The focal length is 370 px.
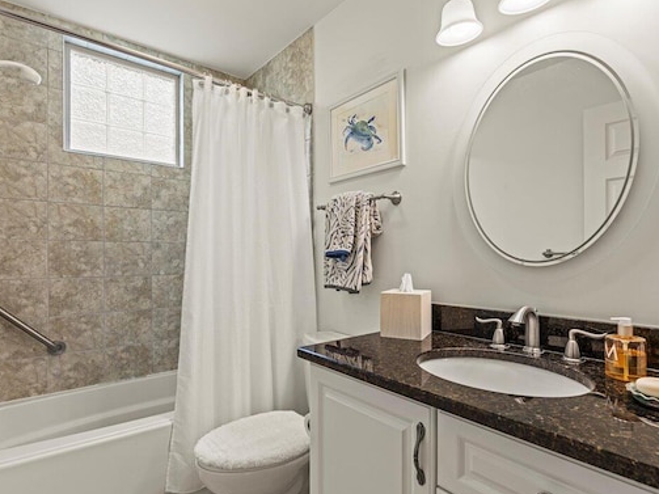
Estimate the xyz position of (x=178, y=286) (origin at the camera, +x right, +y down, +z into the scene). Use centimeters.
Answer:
(-103, 27, 254)

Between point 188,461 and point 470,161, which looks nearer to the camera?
point 470,161

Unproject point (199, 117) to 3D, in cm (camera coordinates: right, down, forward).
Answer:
(-62, -62, 181)

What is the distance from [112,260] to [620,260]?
8.14 feet

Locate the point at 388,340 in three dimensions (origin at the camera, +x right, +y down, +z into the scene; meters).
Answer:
(0.21, 0.33, 1.28)

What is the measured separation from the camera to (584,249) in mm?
1037

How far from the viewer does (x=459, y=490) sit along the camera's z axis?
75 cm

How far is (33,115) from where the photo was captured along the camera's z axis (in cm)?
206

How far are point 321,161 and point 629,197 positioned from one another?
145cm

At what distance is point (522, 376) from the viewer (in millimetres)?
1029

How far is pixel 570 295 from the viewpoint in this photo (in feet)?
3.52

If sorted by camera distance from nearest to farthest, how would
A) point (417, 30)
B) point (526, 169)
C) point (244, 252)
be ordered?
point (526, 169), point (417, 30), point (244, 252)

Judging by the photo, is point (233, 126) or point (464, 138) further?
point (233, 126)

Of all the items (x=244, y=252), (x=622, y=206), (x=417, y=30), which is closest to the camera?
(x=622, y=206)

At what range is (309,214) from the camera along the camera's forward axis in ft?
6.91

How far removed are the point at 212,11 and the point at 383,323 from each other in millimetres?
1863

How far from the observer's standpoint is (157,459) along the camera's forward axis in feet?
5.35

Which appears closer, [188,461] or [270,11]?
[188,461]

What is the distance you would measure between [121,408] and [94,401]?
0.50 feet

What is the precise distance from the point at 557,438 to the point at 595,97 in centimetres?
93

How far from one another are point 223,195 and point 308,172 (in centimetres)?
54

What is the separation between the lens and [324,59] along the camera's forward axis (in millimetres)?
2063

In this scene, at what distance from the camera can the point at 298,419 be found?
64.9 inches
